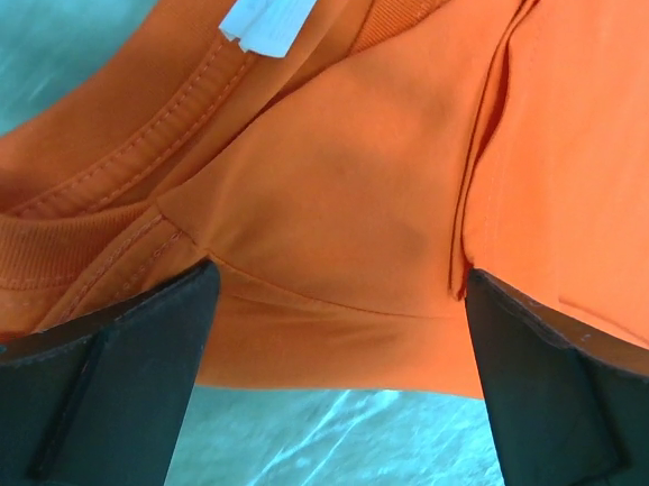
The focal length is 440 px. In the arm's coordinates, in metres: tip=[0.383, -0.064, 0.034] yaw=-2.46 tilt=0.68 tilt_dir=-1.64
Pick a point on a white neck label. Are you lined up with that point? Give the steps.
White neck label: at (268, 16)
Going straight down, the gripper lands at: (315, 253)
Error right in the image ~ -0.013 m
Error up in the image ~ 0.080 m
Image right, in the arm's axes = (cos(yaw), sin(yaw)) = (cos(-2.46), sin(-2.46)) = (-0.777, -0.630)
Image up, in the arm's axes = (-sin(yaw), cos(yaw)) = (0.630, -0.777)
Move = error right * image right + error up * image up = -0.013 * (-0.777, -0.630) + 0.080 * (0.630, -0.777) = (0.061, -0.054) m
Target = tip + move = (0.383, -0.064) + (0.061, -0.054) = (0.444, -0.118) m
Length of the move = sqrt(0.061**2 + (-0.054)**2) = 0.081 m
Lined up (within 0.02 m)? 0.081 >= 0.02, so no
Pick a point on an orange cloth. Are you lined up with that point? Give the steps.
Orange cloth: at (500, 113)
Going straight down, the gripper lands at: (315, 253)
Error right in the image ~ 0.083 m
Error up in the image ~ 0.046 m
Image right, in the arm's axes = (cos(yaw), sin(yaw)) = (cos(-2.46), sin(-2.46)) = (-0.777, -0.630)
Image up, in the arm's axes = (-sin(yaw), cos(yaw)) = (0.630, -0.777)
Move = error right * image right + error up * image up = 0.083 * (-0.777, -0.630) + 0.046 * (0.630, -0.777) = (-0.036, -0.088) m
Target = tip + move = (0.383, -0.064) + (-0.036, -0.088) = (0.347, -0.152) m
Length of the move = sqrt((-0.036)**2 + (-0.088)**2) = 0.095 m
Lined up (within 0.02 m)? 0.095 >= 0.02, so no
